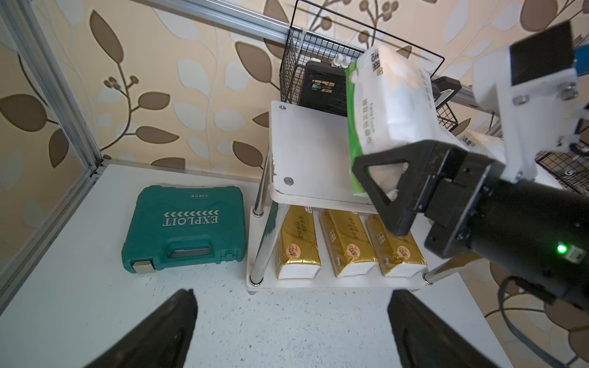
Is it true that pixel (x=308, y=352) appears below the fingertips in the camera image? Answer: Yes.
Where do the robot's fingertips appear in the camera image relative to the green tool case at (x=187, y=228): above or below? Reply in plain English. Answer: The robot's fingertips appear below the green tool case at (x=187, y=228) in the camera image.
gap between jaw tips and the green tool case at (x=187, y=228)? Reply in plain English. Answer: It measures 17.7 inches.
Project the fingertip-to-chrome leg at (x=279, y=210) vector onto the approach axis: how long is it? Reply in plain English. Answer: Roughly 6.0 inches.
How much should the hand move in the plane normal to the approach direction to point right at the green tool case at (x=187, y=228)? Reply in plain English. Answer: You'd move 9.6 inches to the left and 8.3 inches down.
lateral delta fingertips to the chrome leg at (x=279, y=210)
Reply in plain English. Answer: Around 0.7 inches to the left.
